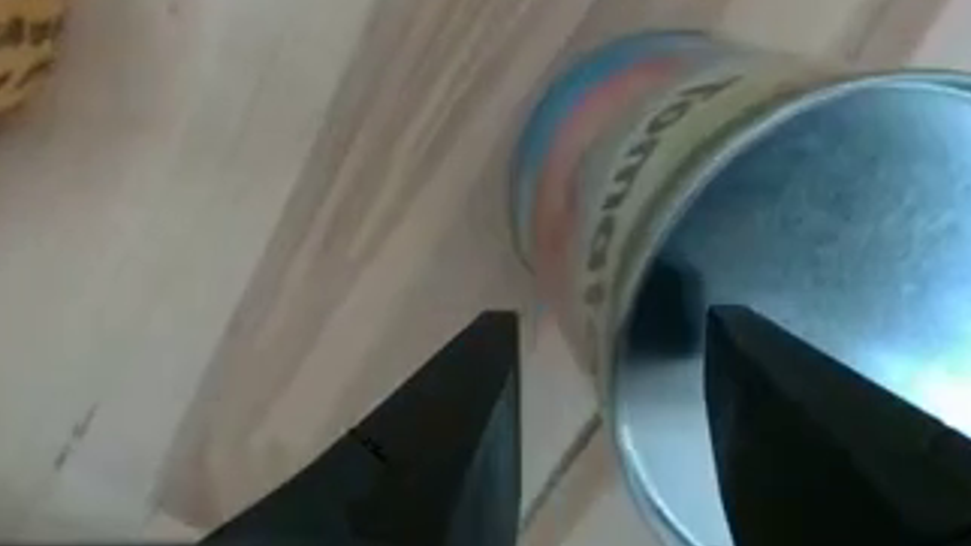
> Tell the distance of the fingers tips to the upright silver-topped can at <872, 309>. (in cm)
3.4 cm
